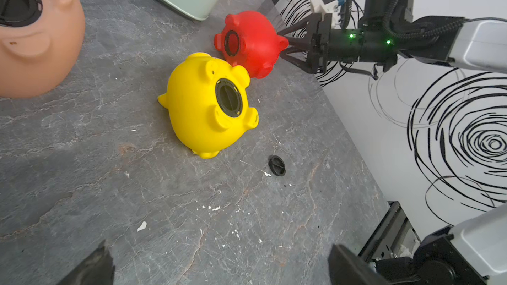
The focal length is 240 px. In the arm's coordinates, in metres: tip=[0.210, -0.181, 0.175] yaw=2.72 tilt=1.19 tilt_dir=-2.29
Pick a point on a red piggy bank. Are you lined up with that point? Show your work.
Red piggy bank: pixel (248, 42)
Spot straight below the gripper: (102, 281)
Offset right in the picture ≈ 0.137 m
Offset up in the picture ≈ 0.339 m
Picture right, in the arm's axes = (cos(yaw), sin(yaw)) = (cos(2.72), sin(2.72)) = (-0.912, 0.409)
Picture up, in the arm's axes = (-sin(yaw), cos(yaw)) = (-0.409, -0.912)
Move = offset right × picture right + offset up × picture up = 0.137 × (-0.912, 0.409) + 0.339 × (-0.409, -0.912) = (-0.264, -0.253) m
Target = tip + move = (0.210, -0.181) + (-0.264, -0.253) = (-0.054, -0.434) m
Distance to move = √((-0.264)² + (-0.253)²) = 0.366 m
Lined up (within 0.02 m)? 0.366 ≥ 0.02, so no
